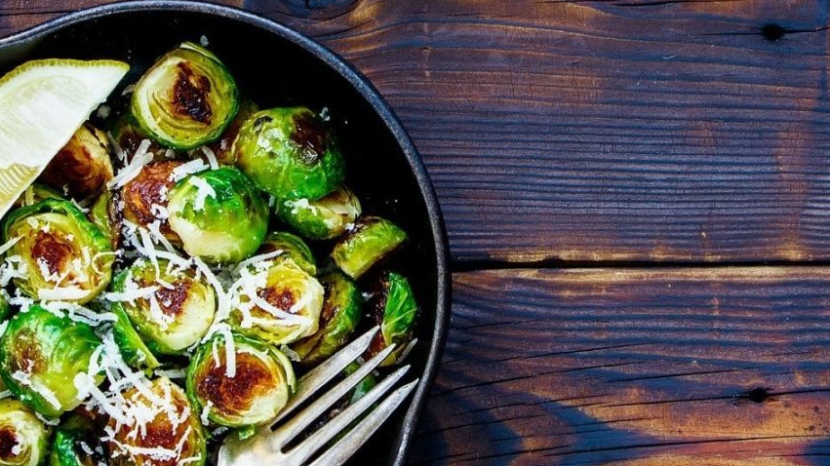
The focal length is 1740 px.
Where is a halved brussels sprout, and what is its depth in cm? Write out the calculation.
Position in the image: (48, 360)
Opposite edges: (27, 308), (66, 410)
Apparent size = √((66 − 27)² + (410 − 308)²) = 109 px
True size ≈ 3.5 cm
Depth = focal length × true size / apparent size = 1740 × 3.5 / 109 = 55.9 cm
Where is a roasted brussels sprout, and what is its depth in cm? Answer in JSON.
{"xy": [155, 439], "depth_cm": 56.6}
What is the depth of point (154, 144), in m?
0.587
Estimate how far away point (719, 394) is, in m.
0.649
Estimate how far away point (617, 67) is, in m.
0.651
